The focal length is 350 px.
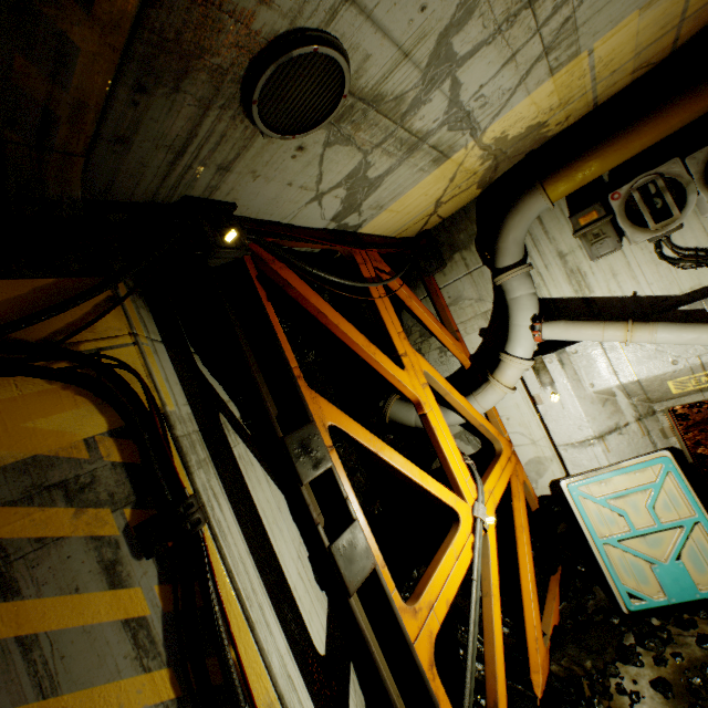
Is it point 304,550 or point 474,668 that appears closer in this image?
point 474,668

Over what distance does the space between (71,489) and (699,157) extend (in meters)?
7.19

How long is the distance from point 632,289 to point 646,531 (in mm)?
3687

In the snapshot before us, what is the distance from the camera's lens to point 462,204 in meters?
6.59

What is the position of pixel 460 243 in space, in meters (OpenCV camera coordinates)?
(2.09, -2.15, 6.91)

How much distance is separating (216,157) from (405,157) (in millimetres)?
2262

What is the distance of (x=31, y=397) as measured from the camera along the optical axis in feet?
6.78

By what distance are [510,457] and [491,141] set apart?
5375 millimetres

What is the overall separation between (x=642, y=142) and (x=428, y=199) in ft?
9.30

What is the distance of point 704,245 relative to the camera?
5.00m

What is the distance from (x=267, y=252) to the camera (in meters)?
4.00

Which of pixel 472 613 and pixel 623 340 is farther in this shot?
pixel 623 340

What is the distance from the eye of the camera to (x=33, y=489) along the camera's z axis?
76.1 inches

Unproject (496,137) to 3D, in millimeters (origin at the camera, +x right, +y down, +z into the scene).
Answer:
(1878, -2857, 4676)

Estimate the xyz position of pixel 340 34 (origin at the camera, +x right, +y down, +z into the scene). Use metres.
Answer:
(-0.09, -2.13, 2.36)

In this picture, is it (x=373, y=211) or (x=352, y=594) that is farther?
(x=373, y=211)

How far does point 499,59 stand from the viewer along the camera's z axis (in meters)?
3.26

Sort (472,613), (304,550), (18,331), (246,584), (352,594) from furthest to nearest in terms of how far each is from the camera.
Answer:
(304,550) > (472,613) > (352,594) > (246,584) > (18,331)

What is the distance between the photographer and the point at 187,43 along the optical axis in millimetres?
2016

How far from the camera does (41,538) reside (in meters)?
1.89

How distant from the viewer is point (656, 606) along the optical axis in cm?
512

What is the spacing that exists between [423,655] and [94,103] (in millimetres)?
5172

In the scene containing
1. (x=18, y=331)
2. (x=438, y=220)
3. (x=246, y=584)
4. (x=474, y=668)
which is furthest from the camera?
(x=438, y=220)
